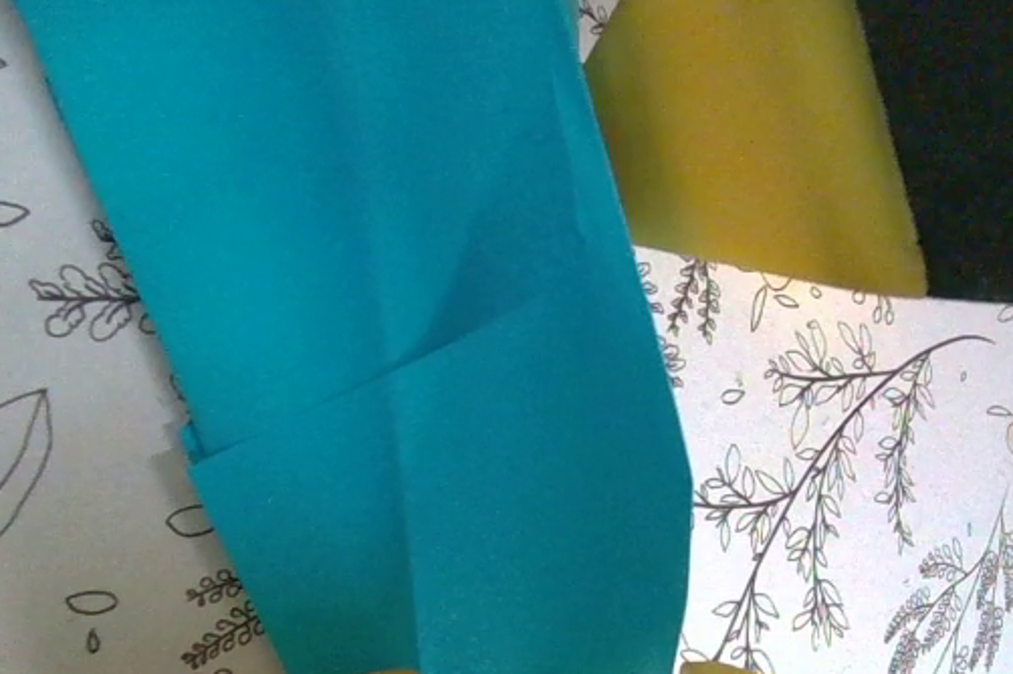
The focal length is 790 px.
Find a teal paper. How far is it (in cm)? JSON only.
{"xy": [338, 140], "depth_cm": 8.8}
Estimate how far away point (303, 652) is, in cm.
8.9
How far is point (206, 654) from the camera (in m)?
0.085
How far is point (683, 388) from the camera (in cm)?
12.9
